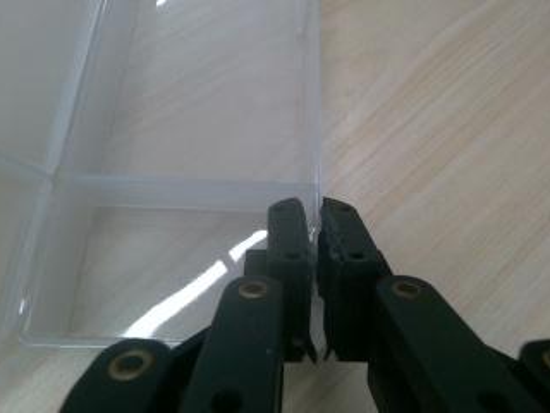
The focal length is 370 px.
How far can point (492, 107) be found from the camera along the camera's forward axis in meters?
0.145

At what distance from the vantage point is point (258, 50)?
0.145m

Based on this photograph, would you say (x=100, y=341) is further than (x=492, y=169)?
No

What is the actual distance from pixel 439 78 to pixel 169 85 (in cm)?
10.5

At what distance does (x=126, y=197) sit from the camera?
0.118 meters

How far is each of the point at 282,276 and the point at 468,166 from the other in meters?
0.094

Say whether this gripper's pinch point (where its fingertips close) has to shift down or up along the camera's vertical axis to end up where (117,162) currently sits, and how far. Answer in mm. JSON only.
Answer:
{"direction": "up", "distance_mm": 22}

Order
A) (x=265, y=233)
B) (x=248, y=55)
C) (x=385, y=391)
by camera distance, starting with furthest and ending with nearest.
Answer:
(x=248, y=55), (x=265, y=233), (x=385, y=391)

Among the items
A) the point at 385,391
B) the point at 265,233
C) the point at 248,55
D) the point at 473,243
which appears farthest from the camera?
the point at 248,55

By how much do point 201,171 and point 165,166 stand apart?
12mm

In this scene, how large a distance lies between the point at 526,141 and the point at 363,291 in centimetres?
11.0

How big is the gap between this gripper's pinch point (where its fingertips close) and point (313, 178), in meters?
0.018

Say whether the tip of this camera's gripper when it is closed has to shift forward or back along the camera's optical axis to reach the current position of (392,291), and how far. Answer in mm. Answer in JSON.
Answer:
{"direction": "back", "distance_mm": 43}

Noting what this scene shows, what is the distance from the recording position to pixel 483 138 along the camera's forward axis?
0.139 meters

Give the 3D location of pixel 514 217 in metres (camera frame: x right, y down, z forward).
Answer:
(0.083, 0.004, 0.128)

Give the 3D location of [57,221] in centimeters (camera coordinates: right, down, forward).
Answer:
(-5.9, 0.4, 10.1)

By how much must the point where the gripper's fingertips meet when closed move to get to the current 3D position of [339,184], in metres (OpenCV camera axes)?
(0.013, -0.015, 0.013)

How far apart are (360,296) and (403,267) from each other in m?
0.049

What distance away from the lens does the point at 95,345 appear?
100 mm

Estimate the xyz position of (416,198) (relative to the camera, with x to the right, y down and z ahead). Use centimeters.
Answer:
(4.9, -0.3, 12.8)

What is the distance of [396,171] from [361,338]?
0.232 ft

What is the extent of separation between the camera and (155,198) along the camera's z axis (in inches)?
4.67

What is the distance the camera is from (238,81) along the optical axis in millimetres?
139

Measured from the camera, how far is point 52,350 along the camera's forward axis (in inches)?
3.99

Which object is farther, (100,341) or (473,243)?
(473,243)

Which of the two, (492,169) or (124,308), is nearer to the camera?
(124,308)

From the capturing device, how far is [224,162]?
0.414 ft
